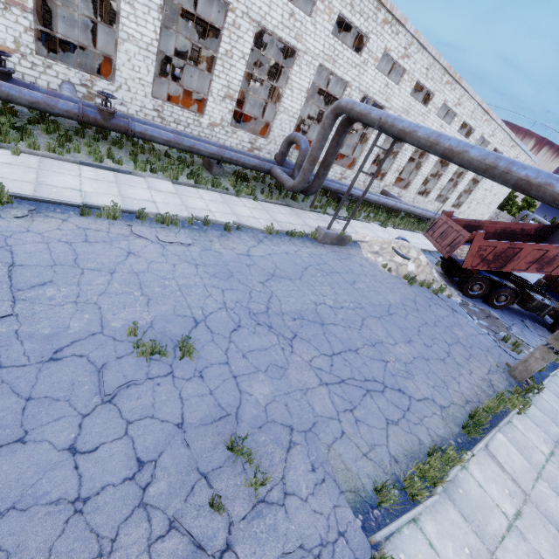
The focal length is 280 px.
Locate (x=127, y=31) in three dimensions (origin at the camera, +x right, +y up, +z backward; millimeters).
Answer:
(-6820, 11143, -12578)

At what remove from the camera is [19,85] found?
9.80 meters

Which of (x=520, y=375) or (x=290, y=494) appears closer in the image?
(x=290, y=494)

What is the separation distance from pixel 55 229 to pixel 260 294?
502 cm

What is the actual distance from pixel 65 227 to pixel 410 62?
2461 cm

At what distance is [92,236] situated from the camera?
6730 millimetres

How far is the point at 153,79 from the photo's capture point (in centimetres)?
1416

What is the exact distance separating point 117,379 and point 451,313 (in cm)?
1238

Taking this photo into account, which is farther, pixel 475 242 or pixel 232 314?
pixel 475 242

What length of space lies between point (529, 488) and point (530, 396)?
3.82m

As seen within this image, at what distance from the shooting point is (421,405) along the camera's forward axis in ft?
21.4

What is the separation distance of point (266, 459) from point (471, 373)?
24.6 feet

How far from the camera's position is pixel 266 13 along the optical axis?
1452 cm

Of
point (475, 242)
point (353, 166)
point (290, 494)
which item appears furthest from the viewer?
point (353, 166)

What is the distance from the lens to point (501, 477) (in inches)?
226

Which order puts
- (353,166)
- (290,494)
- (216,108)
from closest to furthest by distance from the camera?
(290,494), (216,108), (353,166)

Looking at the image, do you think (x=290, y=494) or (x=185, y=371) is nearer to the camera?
(x=290, y=494)

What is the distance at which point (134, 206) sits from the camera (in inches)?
340

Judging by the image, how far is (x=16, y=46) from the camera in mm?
11359

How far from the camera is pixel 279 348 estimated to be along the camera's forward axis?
6207 millimetres

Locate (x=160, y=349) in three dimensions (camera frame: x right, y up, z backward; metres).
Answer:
(-2.12, -1.25, -4.98)

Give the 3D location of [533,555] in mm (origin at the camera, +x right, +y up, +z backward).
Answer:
(4184, -4559, -4609)

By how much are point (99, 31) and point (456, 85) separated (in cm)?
3128
